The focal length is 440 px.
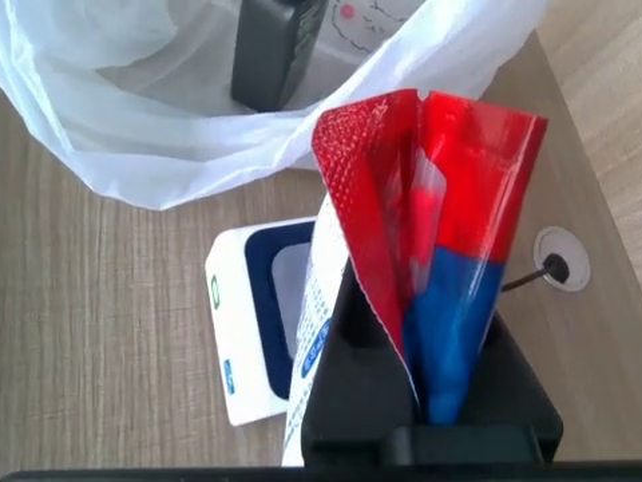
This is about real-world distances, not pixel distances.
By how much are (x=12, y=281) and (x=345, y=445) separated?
9.63 inches

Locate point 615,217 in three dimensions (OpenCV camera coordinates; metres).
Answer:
(0.276, -0.022, 0.386)

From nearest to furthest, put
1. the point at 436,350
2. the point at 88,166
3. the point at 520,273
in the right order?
the point at 436,350 → the point at 88,166 → the point at 520,273

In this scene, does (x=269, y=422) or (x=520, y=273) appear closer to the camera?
(x=269, y=422)

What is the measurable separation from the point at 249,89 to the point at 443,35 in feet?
0.449

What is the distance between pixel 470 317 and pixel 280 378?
0.157 metres

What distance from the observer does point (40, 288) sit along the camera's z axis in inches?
9.69

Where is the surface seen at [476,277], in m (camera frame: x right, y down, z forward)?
(0.021, 0.005, 0.058)

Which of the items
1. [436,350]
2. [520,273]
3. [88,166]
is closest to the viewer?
[436,350]

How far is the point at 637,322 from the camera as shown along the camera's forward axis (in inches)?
13.77

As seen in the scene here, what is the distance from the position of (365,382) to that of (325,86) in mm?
313

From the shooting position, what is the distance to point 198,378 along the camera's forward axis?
0.815 ft

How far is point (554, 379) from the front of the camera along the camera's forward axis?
0.309 meters

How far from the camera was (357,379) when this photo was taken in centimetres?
6.8

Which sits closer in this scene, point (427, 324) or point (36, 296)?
point (427, 324)

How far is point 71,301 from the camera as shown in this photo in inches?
9.74

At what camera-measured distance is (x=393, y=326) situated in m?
0.068

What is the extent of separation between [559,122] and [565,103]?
29mm

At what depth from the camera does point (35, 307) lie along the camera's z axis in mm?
242

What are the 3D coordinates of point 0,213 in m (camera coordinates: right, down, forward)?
(-0.173, -0.015, 0.254)

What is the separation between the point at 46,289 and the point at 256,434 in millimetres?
136

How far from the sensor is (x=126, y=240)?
267 mm

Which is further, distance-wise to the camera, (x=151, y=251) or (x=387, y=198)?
(x=151, y=251)
